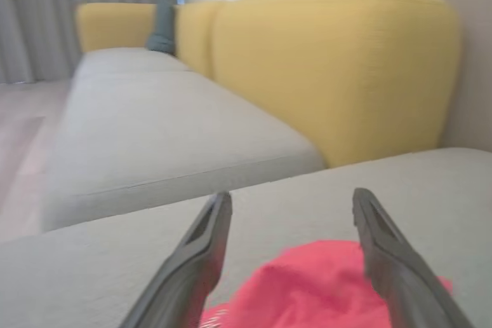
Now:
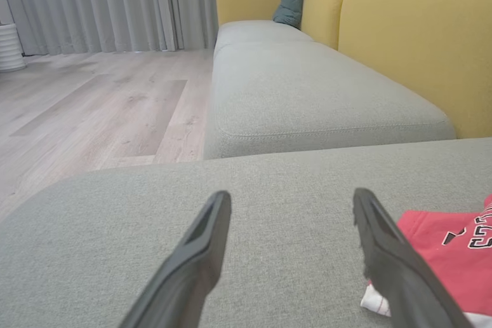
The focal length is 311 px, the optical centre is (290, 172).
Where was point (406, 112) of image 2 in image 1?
[273, 146]
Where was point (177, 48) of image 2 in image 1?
[35, 79]
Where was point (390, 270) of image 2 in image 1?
on the gripper
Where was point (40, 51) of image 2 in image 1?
out of view
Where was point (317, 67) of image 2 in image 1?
[183, 101]
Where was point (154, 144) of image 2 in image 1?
out of view
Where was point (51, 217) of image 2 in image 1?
out of view
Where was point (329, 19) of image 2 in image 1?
[202, 47]
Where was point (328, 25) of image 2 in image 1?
[202, 53]
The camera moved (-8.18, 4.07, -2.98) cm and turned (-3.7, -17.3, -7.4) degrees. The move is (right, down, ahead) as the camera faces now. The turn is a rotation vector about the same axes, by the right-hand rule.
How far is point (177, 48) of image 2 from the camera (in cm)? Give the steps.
Same point in image 1: (35, 79)
Lens distortion: too large to triangulate
Depth by eye: about 339.8 cm
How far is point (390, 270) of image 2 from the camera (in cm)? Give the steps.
Same point in image 1: it moves with the camera, so can't triangulate
Depth by eye: about 7.7 cm
